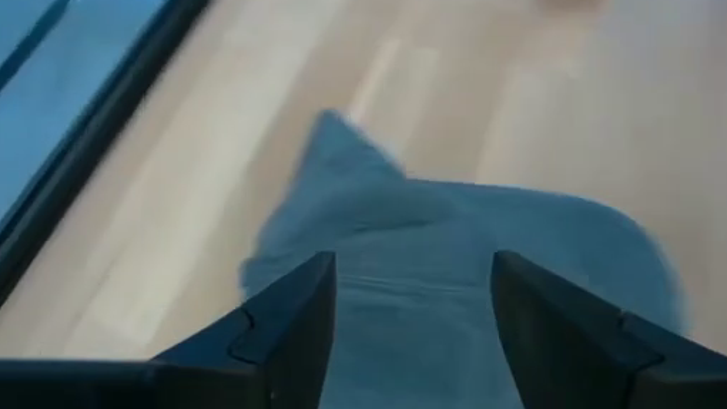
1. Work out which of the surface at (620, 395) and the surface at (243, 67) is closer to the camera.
The surface at (620, 395)
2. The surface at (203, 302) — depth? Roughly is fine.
Approximately 27 cm
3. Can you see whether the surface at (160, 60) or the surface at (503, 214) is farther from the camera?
The surface at (160, 60)
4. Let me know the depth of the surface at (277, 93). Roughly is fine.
Approximately 33 cm
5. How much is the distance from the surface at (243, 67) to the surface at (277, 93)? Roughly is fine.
Approximately 4 cm
